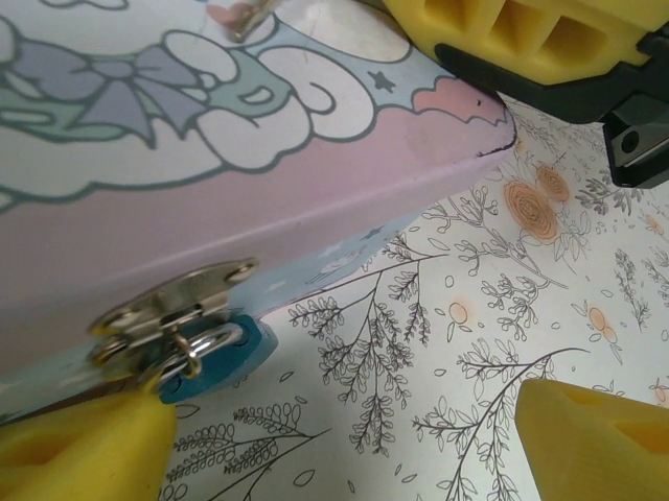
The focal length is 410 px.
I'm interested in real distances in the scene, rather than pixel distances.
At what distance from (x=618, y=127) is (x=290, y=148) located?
0.104 metres

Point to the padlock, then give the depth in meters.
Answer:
(216,360), 0.092 meters

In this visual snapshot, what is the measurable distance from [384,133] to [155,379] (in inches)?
2.61

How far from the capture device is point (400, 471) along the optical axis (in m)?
0.122

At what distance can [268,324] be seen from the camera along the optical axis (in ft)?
0.410

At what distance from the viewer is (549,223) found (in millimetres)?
226

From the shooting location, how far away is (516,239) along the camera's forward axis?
20.5 centimetres

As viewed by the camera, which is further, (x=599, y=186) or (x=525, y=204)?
(x=599, y=186)

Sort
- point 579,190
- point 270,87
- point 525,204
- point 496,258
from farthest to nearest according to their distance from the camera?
point 579,190 → point 525,204 → point 496,258 → point 270,87

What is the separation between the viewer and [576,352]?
185 mm

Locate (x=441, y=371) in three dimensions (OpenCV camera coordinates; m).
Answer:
(0.037, 0.043, 0.146)

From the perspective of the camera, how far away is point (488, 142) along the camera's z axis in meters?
0.083

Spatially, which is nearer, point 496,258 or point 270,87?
point 270,87

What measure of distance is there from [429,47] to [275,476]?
4.38 inches

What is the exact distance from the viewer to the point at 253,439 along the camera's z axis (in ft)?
0.355

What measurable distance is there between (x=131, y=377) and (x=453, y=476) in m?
0.101

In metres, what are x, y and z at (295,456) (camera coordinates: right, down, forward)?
(-0.012, 0.056, 0.111)

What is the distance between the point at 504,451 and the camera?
142mm
